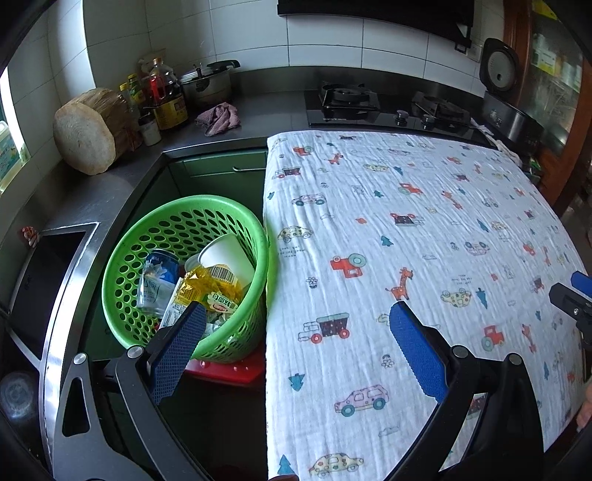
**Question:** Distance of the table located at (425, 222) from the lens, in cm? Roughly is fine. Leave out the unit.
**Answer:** 31

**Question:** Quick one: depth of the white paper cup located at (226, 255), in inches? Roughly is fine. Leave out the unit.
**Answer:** 13

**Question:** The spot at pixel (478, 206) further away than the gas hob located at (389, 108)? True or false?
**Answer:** false

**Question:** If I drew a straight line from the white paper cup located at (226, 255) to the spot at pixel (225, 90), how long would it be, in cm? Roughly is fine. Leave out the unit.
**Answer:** 76

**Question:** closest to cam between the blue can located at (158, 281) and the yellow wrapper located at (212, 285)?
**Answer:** yellow wrapper

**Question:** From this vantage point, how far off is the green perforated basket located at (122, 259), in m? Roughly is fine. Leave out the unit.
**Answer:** 0.29

